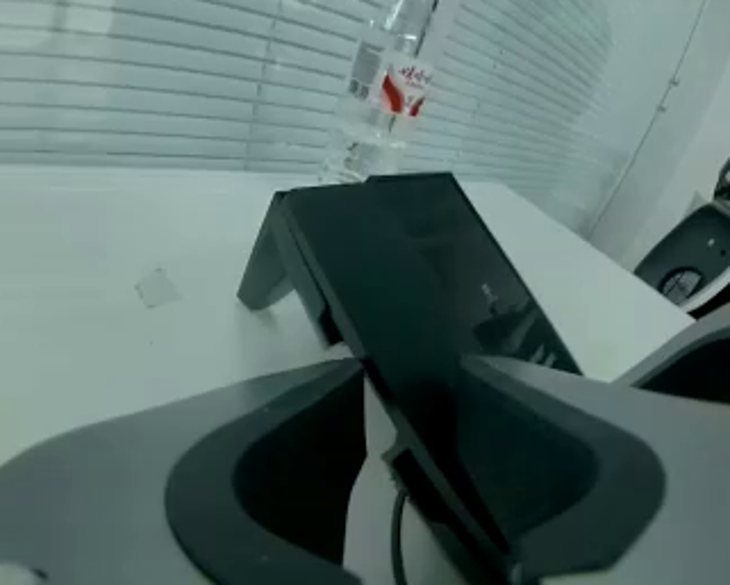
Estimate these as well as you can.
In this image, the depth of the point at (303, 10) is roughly 10.2 inches.
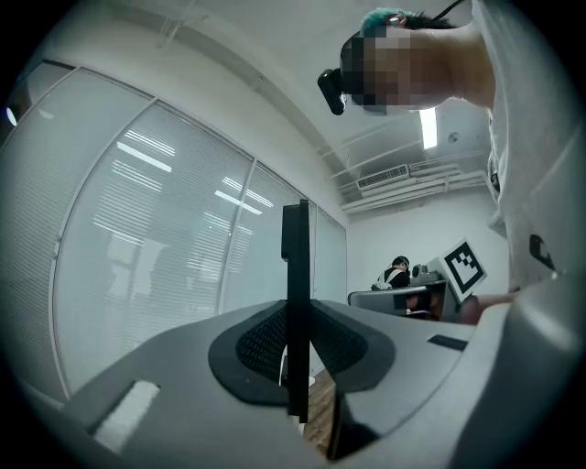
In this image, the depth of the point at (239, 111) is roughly 44.4 inches.
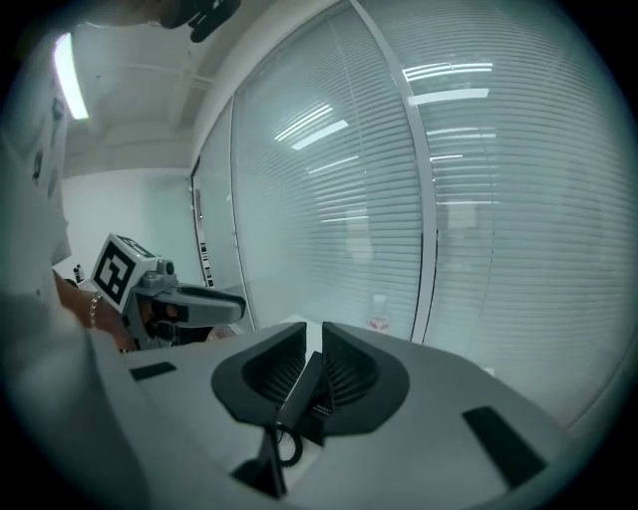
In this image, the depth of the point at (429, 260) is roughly 12.6 inches.
